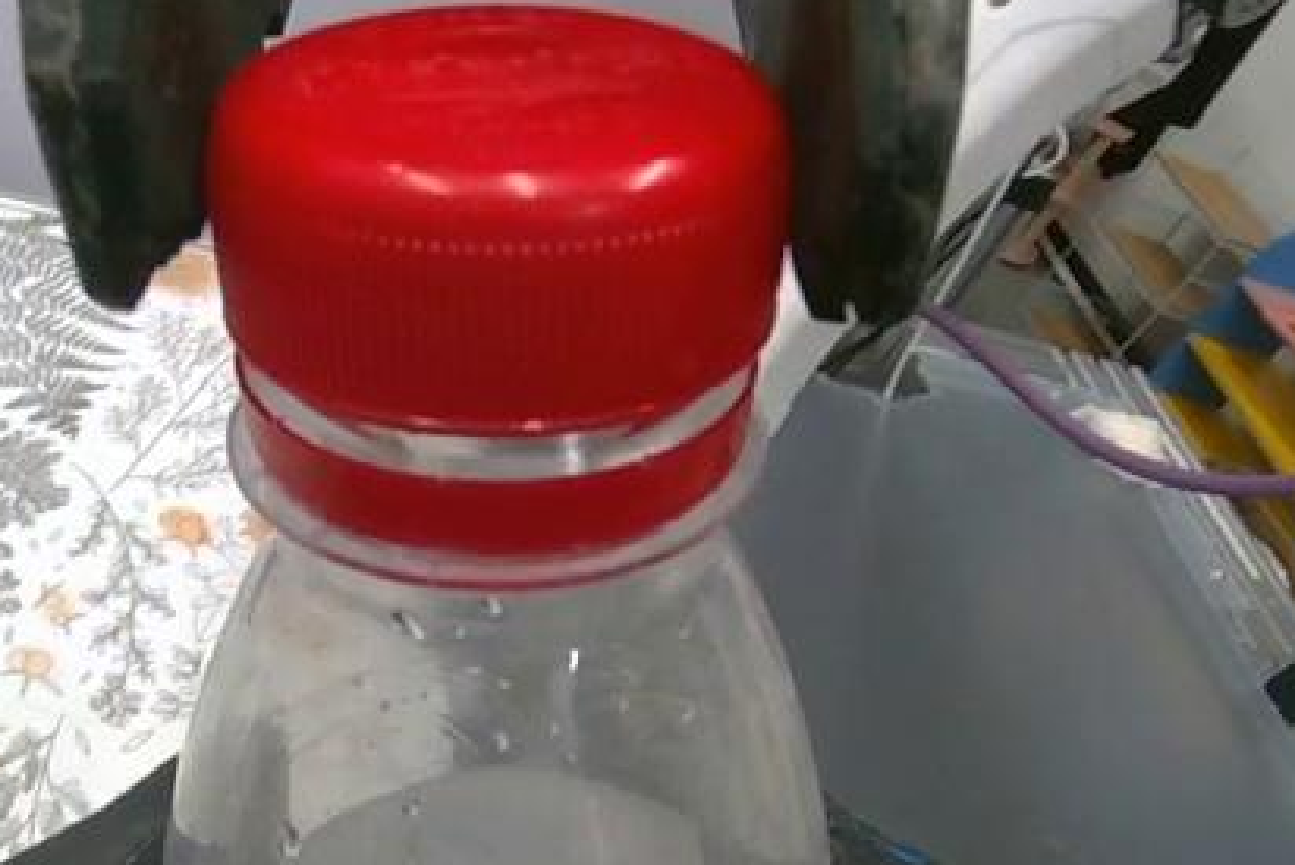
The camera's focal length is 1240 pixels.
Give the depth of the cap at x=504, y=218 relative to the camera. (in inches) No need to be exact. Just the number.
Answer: 2
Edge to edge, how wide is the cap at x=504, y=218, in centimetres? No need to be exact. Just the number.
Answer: 3
